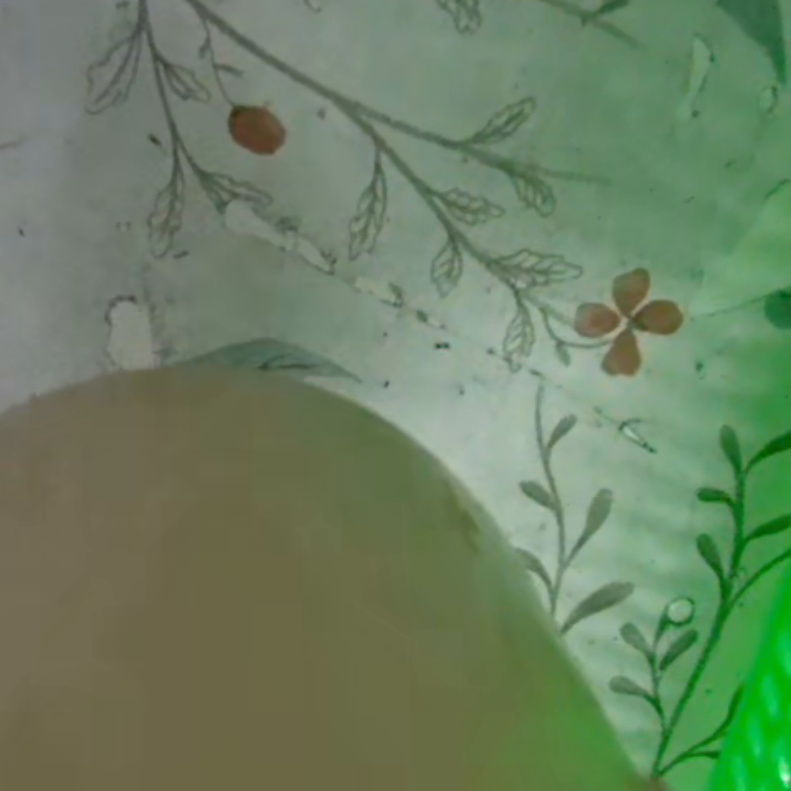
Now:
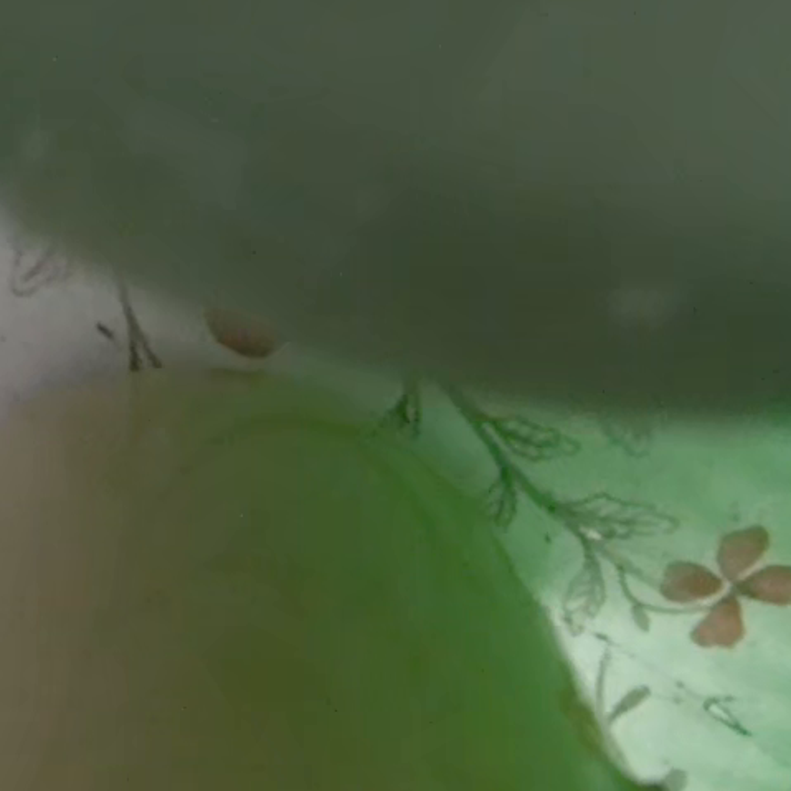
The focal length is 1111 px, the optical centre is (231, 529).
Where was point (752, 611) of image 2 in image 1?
[644, 342]
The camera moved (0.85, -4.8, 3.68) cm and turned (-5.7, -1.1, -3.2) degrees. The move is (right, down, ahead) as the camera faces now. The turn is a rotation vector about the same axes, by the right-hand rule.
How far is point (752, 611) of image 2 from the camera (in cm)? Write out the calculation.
Match in image 1: (644, 342)
Lens distortion: small, but non-square pixels can throw off triangulation
Depth by eye ≈ 12.5 cm
